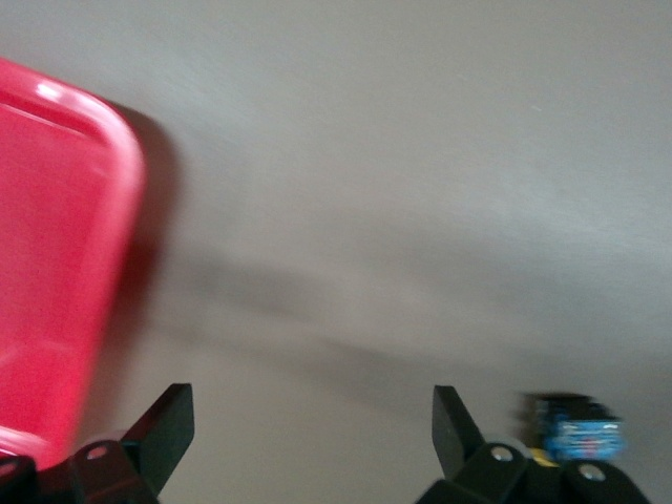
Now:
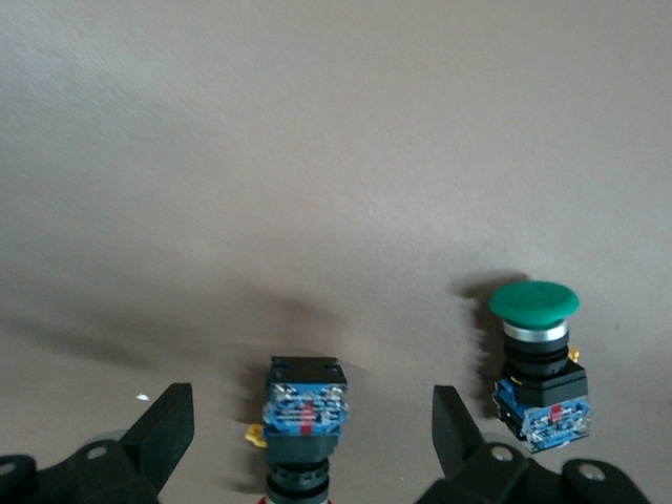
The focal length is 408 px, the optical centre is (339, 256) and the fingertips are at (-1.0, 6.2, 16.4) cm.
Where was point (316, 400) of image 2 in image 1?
[598, 434]
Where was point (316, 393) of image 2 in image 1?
[597, 428]
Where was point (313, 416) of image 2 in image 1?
[596, 445]
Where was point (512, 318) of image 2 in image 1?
out of view
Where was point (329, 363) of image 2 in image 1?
[591, 402]
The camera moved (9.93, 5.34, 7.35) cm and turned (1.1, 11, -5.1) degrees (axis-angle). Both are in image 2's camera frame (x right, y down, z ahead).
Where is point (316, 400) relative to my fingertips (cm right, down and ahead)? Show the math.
Same point in image 1: (598, 434)
Lens distortion: small
Corrected for the turn = (598, 434) rotated by (-1.1, -11, 5.1) degrees = (486, 444)
Parallax in x = 486 - 316 = 170 px
Pixels from centre = 486 - 339 = 147 px
Depth = (focal length * move right - pixels from centre * move ahead) / parallax = (408 * 9.93 - 147 * 7.35) / 170 = (4051.44 - 1080.45) / 170 = 2970.99 / 170 = 17.5 cm
Right of the camera = (x - centre x) * depth / focal length = (316 - 339) * 17.5 / 408 = -1.0 cm
Down from the camera = (y - centre y) * depth / focal length = (400 - 256) * 17.5 / 408 = 6.2 cm
Offset = (right, down, depth) - fingertips = (-1.0, 6.2, 17.5) - (-1.0, 6.2, 16.4) = (0.0, 0.0, 1.1) cm
If I closed now, would that point be between the fingertips? maybe
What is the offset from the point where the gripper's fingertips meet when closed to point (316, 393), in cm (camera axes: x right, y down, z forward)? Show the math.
Same point in image 1: (597, 428)
Lens distortion: small
Corrected for the turn = (597, 428) rotated by (-1.1, -11, 5.1) degrees = (485, 438)
Parallax in x = 485 - 316 = 169 px
Pixels from centre = 485 - 339 = 146 px
Depth = (focal length * move right - pixels from centre * move ahead) / parallax = (408 * 9.93 - 146 * 7.35) / 169 = (4051.44 - 1073.1) / 169 = 2978.34 / 169 = 17.6 cm
Right of the camera = (x - centre x) * depth / focal length = (316 - 339) * 17.6 / 408 = -1.0 cm
Down from the camera = (y - centre y) * depth / focal length = (393 - 256) * 17.6 / 408 = 5.9 cm
Offset = (right, down, depth) - fingertips = (-1.0, 5.9, 17.6) - (-1.0, 6.2, 16.4) = (0.0, -0.3, 1.2) cm
If I closed now, would that point be between the fingertips? maybe
